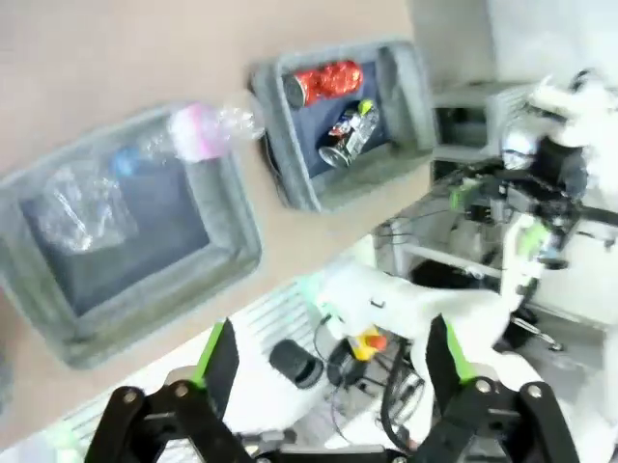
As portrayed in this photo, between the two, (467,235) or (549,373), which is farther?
(467,235)

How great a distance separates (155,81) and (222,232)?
0.213 meters

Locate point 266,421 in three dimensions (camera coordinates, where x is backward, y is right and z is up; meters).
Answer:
(-0.811, -0.119, -0.477)

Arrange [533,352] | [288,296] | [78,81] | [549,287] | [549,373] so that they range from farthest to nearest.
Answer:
[549,287]
[533,352]
[549,373]
[288,296]
[78,81]

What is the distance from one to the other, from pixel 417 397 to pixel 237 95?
3.493 ft

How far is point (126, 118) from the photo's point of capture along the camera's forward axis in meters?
0.350

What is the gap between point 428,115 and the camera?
573 millimetres

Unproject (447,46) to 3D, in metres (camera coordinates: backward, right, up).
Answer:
(-2.091, 0.943, 1.327)

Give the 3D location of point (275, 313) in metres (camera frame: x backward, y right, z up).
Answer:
(-0.749, -0.081, -0.168)

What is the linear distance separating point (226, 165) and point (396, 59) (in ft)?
1.153

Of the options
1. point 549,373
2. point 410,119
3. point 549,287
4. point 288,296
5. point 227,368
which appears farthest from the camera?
point 549,287

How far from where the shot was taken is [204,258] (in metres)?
0.451

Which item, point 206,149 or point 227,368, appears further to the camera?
point 206,149

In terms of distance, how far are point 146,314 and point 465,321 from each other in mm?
504

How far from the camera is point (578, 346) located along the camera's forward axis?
92.77 inches

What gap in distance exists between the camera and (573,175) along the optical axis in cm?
32.5

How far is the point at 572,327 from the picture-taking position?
255.0 cm

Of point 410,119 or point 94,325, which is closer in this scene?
point 94,325

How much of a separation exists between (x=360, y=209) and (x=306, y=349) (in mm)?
396

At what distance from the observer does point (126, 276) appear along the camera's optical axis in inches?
15.29

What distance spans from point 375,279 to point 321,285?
132mm

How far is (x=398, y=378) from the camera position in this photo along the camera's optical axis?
972 millimetres

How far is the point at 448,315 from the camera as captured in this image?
58.7cm
